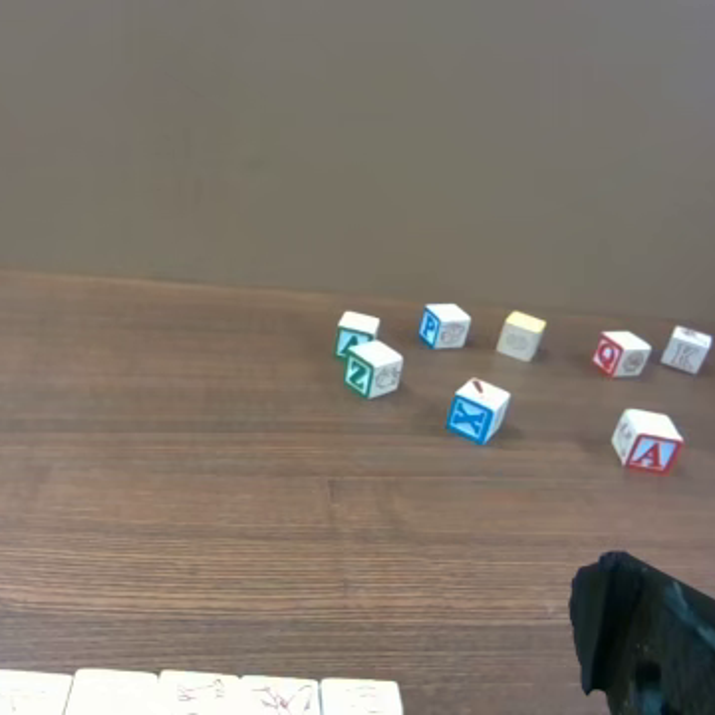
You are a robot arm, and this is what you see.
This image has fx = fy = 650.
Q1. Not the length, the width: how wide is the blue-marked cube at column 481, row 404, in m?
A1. About 0.037 m

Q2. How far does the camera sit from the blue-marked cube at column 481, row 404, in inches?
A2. About 16.9 in

